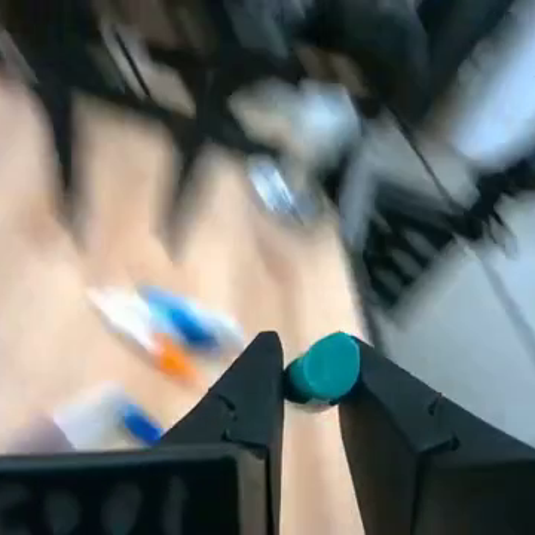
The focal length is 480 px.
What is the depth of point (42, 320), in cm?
34.4
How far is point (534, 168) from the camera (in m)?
0.668
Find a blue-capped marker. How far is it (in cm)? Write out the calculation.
Location: (321, 376)
Edges: (292, 400), (357, 346)
Apparent size = sqrt((357 - 292)^2 + (400 - 346)^2) = 85 px
Real size ≈ 1.5 cm
Depth = focal length * real size / apparent size = 480 * 1.5 / 85 = 8.5 cm
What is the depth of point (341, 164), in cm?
63.8
